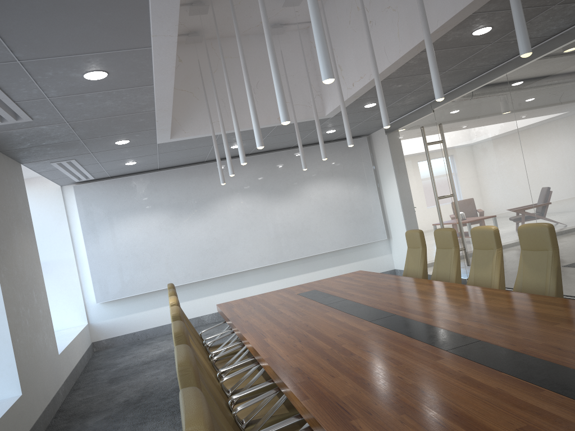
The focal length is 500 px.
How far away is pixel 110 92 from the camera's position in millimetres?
4969

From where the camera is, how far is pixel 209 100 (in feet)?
26.1

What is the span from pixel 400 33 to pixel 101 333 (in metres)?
8.30

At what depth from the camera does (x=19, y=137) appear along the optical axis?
5952 mm

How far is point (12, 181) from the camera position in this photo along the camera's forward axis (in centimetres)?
675

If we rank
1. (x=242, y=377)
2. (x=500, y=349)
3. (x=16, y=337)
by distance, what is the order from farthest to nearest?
1. (x=16, y=337)
2. (x=242, y=377)
3. (x=500, y=349)

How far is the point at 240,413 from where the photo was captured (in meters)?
4.09

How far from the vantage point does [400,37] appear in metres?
5.68

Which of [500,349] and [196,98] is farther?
[196,98]

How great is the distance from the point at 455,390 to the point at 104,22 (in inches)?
126

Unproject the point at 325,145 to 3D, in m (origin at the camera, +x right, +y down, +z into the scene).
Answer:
(0.88, -1.64, 11.55)

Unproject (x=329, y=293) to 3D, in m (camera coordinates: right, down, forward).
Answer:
(0.53, 0.98, 6.22)

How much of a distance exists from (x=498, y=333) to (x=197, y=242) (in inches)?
320

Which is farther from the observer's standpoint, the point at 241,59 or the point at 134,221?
the point at 134,221

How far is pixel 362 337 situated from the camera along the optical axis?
12.8 feet

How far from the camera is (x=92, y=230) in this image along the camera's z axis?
33.6 ft

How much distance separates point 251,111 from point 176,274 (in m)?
6.62

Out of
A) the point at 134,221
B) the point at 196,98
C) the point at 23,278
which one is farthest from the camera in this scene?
the point at 134,221

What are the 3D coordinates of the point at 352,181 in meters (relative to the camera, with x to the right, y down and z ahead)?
(1.53, -0.80, 11.68)

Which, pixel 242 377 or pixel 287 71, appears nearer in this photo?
pixel 242 377

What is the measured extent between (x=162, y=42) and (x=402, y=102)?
559cm

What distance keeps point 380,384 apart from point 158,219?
843cm

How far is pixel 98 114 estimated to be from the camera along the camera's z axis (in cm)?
566
